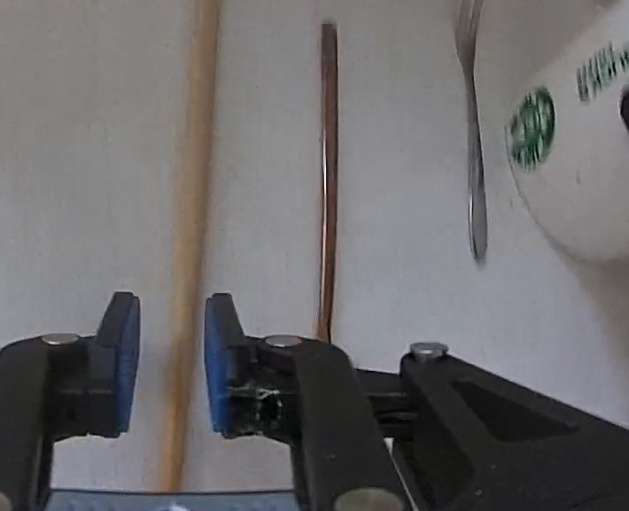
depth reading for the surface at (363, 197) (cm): 23
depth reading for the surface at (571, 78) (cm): 24
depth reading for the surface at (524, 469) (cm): 7
